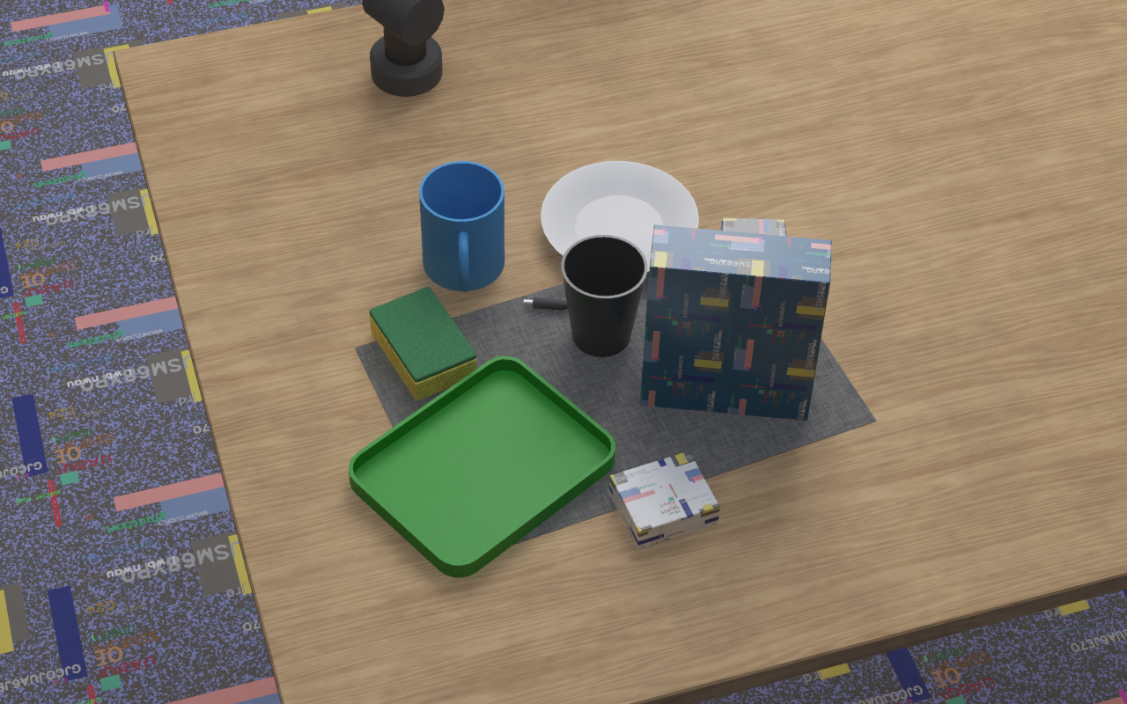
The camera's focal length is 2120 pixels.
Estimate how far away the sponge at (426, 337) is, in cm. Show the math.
Physical span ≈ 7.7 cm
Edges: (390, 361), (452, 320)
Span in pixels = √((452 - 390)² + (361 - 320)²) = 74 px
Depth = focal length · physical span / span in pixels = 2120 · 7.7 / 74 = 220.6 cm
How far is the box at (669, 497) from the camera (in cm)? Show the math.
Physical span ≈ 8.9 cm
Edges: (620, 513), (707, 485)
Span in pixels = √((707 - 620)² + (513 - 485)²) = 91 px
Depth = focal length · physical span / span in pixels = 2120 · 8.9 / 91 = 207.3 cm
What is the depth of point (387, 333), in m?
2.145
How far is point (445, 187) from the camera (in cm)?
222.9
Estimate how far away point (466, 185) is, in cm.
223.2
